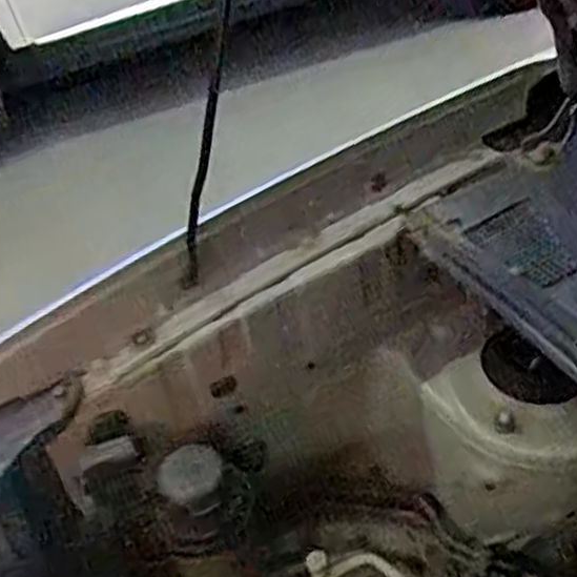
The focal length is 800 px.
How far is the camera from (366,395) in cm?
76.9

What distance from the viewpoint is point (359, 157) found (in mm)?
734

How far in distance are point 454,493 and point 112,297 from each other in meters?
0.367

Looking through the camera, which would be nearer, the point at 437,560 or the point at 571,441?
the point at 571,441

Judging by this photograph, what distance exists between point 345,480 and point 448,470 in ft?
0.327

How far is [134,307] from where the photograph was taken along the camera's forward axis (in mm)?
670

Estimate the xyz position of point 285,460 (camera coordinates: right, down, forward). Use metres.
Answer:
(-0.003, 0.160, 0.747)

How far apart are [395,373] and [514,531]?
190 millimetres

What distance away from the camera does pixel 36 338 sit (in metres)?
0.646

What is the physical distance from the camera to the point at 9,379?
0.637 metres

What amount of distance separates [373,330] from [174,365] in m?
0.191

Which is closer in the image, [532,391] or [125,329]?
[125,329]

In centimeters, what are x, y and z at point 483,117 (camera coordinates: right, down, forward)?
(19.0, -16.7, 77.0)

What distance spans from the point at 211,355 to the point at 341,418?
6.22 inches

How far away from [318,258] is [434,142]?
16.6cm

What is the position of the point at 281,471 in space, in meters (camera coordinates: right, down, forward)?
(-0.007, 0.170, 0.747)

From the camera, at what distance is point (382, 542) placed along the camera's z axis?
0.777 m

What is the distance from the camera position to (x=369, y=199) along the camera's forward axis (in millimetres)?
755

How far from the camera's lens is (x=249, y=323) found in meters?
0.686

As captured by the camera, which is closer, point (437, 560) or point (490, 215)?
point (490, 215)

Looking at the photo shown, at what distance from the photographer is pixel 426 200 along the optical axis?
29.04 inches
